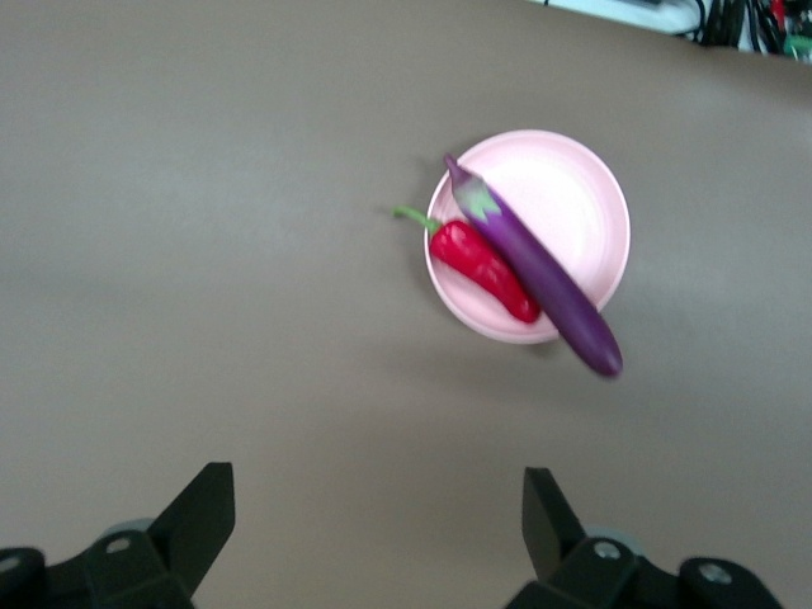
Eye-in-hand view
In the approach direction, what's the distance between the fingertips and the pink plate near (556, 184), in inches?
About 13.3 in along the axis.
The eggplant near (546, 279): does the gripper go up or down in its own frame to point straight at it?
In the end effector's frame, pointing straight at the eggplant near (546, 279) requires the gripper to move up.
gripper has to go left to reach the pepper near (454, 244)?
Nope.
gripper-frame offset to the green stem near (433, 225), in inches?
The fingertips will meet the green stem near (433, 225) after a gripper-frame move of 1.2 in to the right, 4.5 in up and 11.8 in forward.
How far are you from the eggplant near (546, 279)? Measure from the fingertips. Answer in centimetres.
32.0 cm, roughly.
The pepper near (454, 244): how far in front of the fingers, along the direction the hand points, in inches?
Roughly 11.4 in ahead of the tips.
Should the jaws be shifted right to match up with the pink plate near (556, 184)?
Yep.
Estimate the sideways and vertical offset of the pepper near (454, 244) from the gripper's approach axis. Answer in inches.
The alignment correction needed for the pepper near (454, 244) in the gripper frame is 2.0 in to the right and 3.8 in up.
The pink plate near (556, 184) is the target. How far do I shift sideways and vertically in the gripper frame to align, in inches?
It's 6.1 in to the right and 6.2 in up.
